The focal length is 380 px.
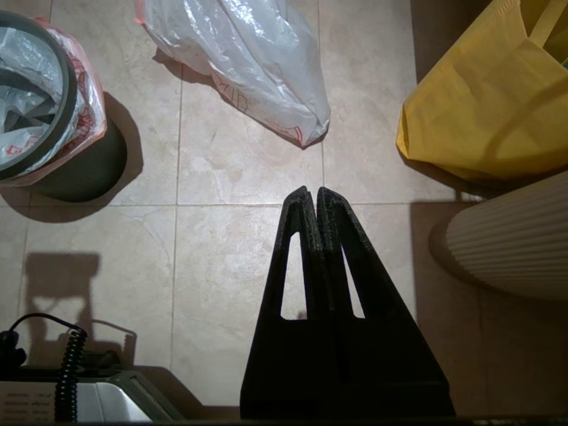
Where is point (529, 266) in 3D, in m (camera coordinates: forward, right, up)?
(0.503, 0.323, -0.071)

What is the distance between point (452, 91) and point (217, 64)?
1.317 ft

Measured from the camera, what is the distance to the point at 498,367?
73.8 centimetres

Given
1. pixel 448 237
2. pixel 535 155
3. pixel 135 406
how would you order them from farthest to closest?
pixel 448 237, pixel 535 155, pixel 135 406

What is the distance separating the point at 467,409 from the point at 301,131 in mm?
613

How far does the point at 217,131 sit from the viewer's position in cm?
81.9

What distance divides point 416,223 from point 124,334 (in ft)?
2.04

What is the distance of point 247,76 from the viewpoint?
68.4 cm

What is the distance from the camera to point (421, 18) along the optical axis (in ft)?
2.85

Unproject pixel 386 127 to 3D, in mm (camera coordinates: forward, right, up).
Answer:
(822, 218, 182)

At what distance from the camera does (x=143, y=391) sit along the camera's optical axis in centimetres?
53.0

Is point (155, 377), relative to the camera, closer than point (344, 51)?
Yes

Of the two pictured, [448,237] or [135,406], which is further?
[448,237]

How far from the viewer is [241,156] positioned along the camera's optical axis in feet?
2.66

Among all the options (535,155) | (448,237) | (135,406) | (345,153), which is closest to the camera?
(135,406)

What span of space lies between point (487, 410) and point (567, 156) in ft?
1.58

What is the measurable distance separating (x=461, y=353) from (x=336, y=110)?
0.55m

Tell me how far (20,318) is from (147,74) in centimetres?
56.0

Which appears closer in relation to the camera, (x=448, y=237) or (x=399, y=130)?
(x=448, y=237)

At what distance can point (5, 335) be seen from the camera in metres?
0.54

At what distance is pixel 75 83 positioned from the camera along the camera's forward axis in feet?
1.85

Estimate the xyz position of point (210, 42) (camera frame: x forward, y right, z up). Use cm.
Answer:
(66.3, -12.7, 29.2)

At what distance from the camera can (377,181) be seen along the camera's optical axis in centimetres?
80.1
